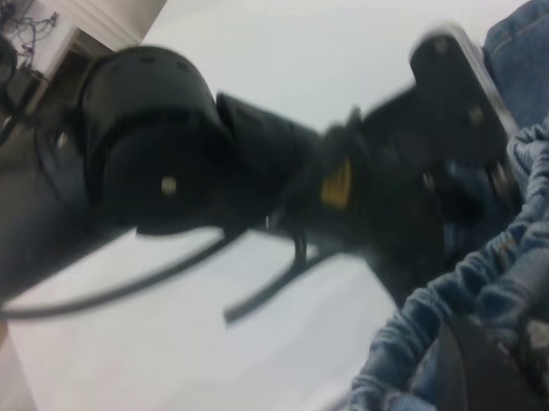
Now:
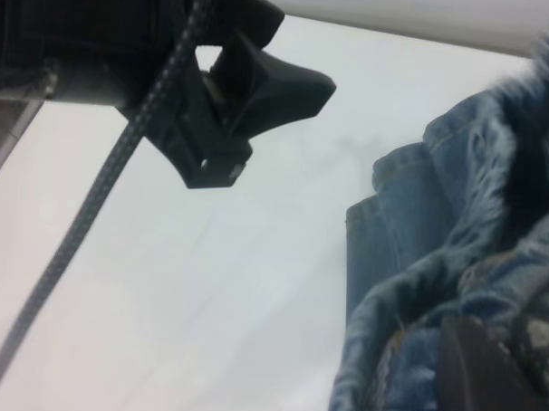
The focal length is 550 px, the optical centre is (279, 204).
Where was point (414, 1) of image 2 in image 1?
out of view
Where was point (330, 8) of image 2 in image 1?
out of view
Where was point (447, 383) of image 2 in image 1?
on the gripper
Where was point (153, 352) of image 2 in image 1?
[219, 311]
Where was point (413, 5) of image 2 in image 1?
out of view
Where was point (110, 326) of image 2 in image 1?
[180, 287]
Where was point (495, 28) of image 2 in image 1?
out of view
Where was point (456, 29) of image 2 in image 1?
out of view
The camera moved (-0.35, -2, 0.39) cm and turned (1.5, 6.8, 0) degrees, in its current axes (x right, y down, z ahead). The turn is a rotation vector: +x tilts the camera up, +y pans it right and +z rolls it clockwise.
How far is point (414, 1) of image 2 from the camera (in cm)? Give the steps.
In image 1: out of view, so can't triangulate
Depth ≈ 52.0 cm
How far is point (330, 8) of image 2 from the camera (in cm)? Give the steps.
In image 1: out of view, so can't triangulate
Depth ≈ 59.0 cm
